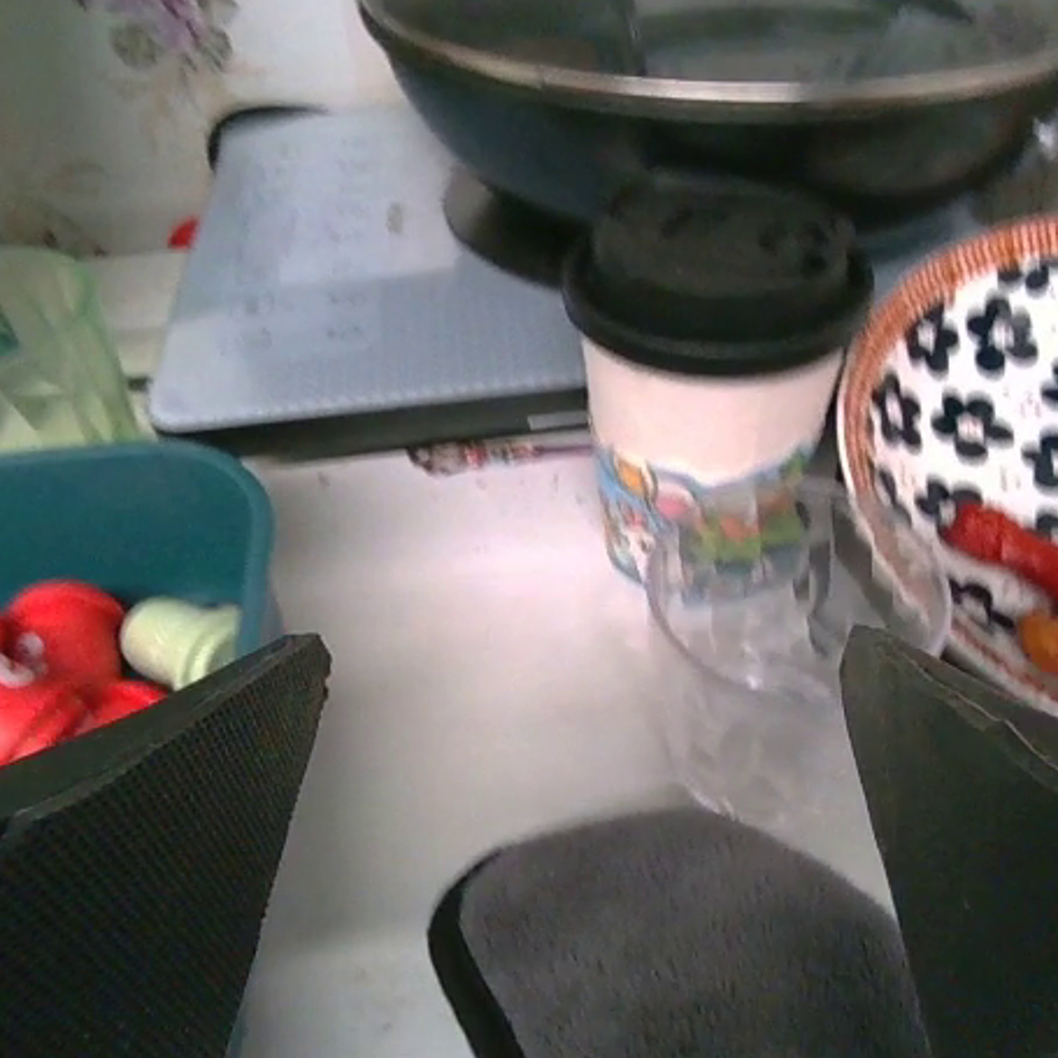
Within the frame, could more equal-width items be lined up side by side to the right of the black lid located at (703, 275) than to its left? No
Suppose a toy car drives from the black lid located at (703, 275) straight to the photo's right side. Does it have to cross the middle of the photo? No
